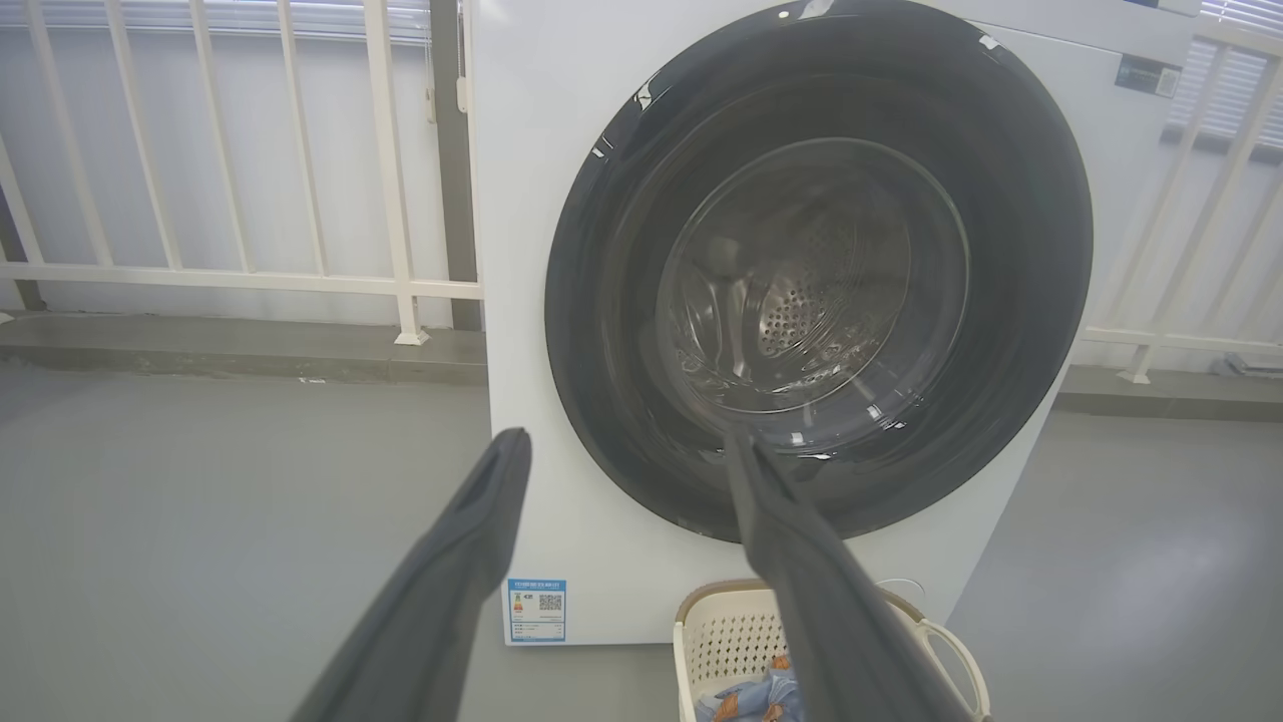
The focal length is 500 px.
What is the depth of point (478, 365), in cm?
130.0
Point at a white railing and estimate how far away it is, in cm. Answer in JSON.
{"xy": [231, 280], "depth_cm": 126.3}
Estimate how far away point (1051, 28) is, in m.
0.380
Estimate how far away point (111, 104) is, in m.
1.071
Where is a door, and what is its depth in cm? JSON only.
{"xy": [1022, 251], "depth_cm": 42.7}
